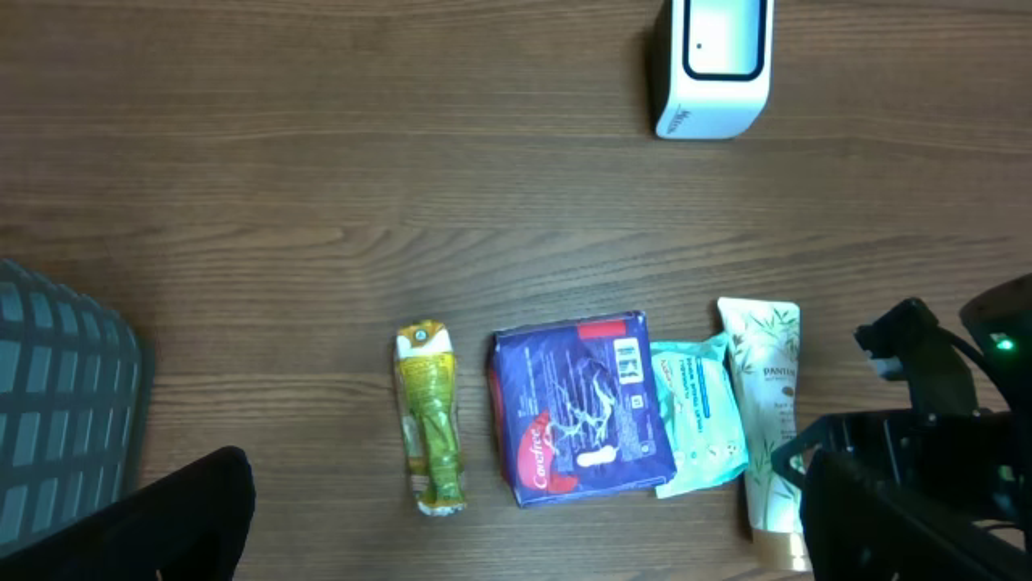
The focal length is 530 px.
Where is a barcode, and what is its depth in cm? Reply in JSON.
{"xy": [624, 346], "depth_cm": 39.6}
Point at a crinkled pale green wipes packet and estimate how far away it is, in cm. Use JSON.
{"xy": [694, 381], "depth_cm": 42.1}
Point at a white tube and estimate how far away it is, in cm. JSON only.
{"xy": [761, 323], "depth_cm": 44.4}
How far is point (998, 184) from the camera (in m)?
0.526
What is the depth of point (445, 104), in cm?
48.3
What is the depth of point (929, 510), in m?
0.068
